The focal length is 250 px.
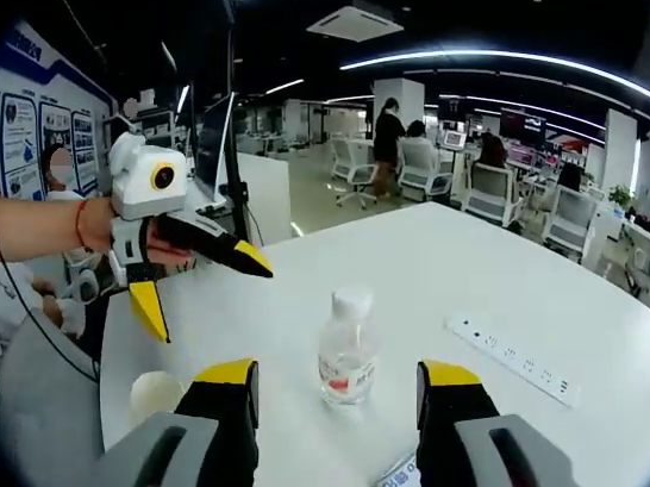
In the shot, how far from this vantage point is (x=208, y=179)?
55.5cm

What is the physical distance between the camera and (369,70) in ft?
15.399

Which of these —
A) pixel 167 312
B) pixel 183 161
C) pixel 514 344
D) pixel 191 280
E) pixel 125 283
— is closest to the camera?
pixel 125 283

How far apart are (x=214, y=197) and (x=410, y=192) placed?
9.354 feet

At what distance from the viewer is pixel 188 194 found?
23.85 inches

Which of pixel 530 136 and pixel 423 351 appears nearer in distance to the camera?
pixel 423 351

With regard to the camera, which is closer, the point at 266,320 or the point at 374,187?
the point at 266,320

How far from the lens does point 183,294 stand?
460 mm

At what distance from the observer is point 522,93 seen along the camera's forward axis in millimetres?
3301

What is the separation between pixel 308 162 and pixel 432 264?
4.765 meters

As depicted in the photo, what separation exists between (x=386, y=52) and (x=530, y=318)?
16.779ft

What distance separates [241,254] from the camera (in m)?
0.241

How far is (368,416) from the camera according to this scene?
0.814 feet

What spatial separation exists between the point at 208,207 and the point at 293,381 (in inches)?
15.30

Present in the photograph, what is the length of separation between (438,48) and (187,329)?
4.944 meters

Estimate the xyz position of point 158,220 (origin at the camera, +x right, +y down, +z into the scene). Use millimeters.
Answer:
(-175, -25, 223)

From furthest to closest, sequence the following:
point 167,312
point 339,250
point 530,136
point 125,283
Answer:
1. point 530,136
2. point 339,250
3. point 167,312
4. point 125,283

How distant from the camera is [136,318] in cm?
38.0

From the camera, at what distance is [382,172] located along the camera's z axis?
10.494ft

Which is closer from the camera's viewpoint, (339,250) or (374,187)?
(339,250)

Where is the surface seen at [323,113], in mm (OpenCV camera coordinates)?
(-55, -2844, 4995)

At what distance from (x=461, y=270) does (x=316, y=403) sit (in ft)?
1.463

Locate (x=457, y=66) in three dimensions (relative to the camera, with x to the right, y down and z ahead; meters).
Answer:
(2.765, -3.802, 3.783)
